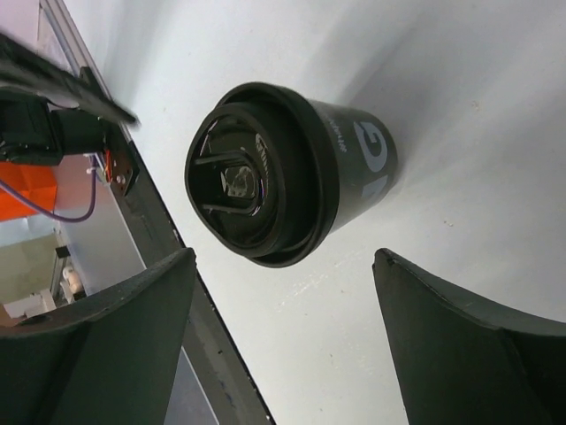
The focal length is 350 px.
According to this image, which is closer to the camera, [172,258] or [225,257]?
[172,258]

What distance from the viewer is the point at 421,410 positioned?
98 mm

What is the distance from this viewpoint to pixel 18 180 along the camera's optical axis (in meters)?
0.748

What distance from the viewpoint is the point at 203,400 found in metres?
0.477

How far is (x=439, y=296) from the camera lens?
9.1 cm

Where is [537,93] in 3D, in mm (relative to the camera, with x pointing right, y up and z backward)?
(122, 59, -167)

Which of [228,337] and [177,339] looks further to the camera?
[228,337]

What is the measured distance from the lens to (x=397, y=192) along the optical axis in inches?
8.89

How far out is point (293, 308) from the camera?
314 millimetres

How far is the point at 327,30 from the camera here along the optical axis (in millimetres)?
236

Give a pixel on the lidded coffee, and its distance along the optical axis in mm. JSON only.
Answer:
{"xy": [292, 173], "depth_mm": 144}

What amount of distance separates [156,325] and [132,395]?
20 mm

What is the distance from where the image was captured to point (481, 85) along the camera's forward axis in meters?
0.182

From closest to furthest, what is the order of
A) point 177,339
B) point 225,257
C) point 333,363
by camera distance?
point 177,339 → point 333,363 → point 225,257

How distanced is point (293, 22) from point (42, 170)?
78.2 centimetres

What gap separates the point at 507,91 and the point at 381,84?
71mm

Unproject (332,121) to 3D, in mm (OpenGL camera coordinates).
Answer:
(21, 44, -163)

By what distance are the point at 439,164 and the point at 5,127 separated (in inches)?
18.01
